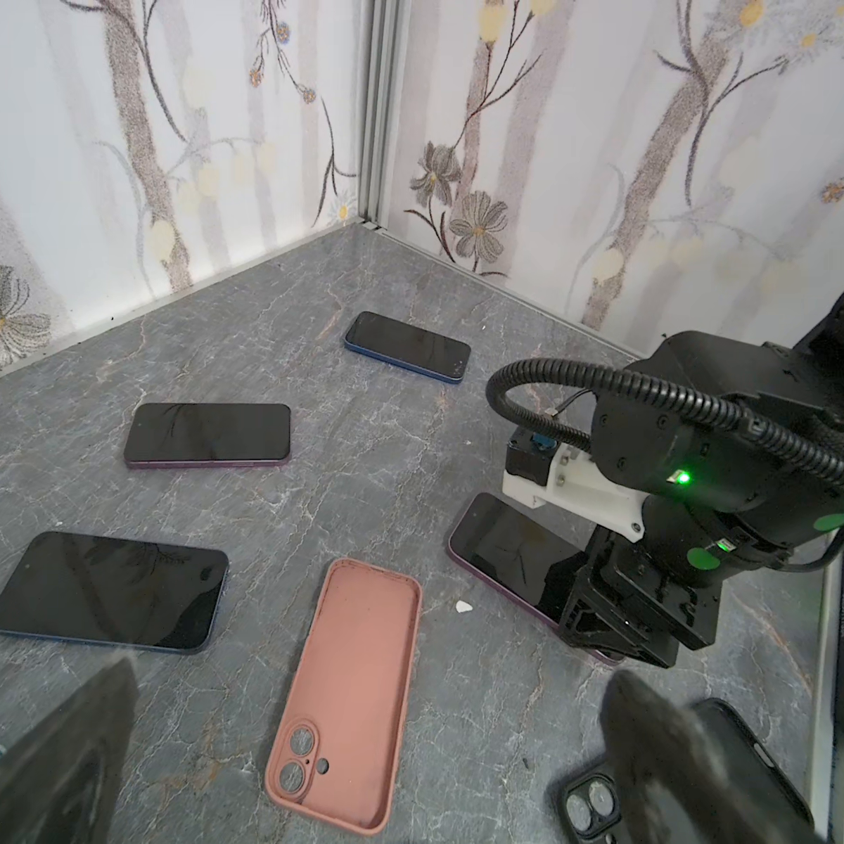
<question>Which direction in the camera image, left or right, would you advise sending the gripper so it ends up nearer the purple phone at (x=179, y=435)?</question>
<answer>left</answer>
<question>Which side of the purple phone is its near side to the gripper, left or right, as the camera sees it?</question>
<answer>right</answer>
